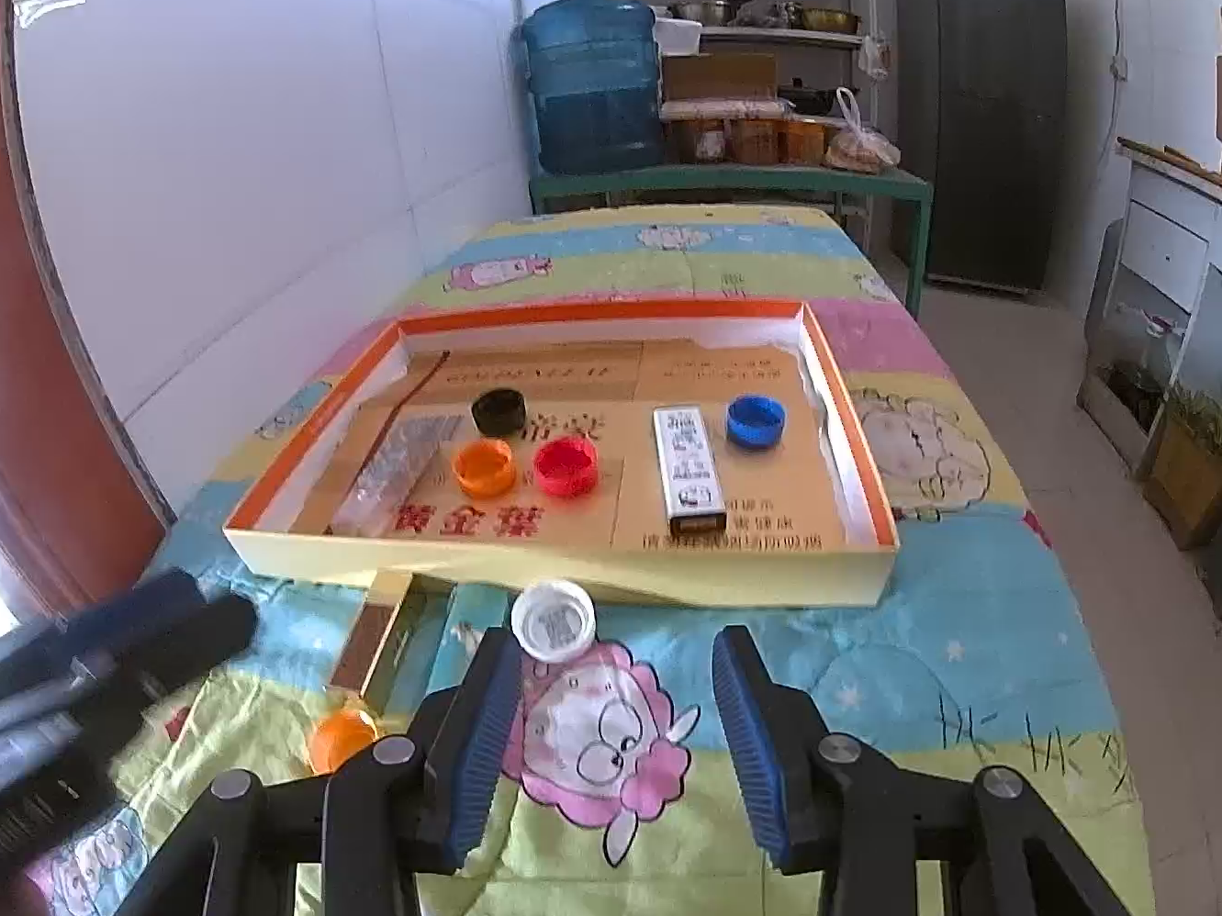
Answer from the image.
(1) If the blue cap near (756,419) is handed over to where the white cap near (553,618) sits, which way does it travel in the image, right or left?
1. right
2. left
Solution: 2.
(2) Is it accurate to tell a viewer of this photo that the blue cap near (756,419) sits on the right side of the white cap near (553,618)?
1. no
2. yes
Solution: 2.
